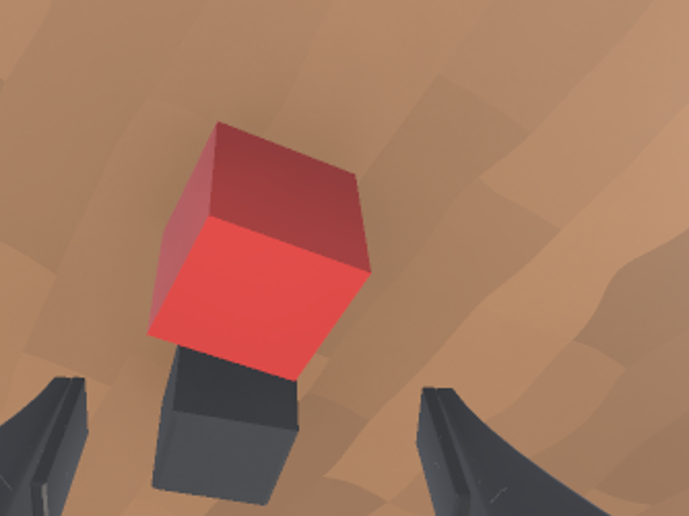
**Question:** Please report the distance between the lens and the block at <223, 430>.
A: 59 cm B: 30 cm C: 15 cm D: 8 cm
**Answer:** C

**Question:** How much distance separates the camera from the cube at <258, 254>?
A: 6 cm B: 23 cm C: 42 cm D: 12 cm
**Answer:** D

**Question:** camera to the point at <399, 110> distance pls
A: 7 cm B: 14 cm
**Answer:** B

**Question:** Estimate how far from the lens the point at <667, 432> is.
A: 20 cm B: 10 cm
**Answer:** A

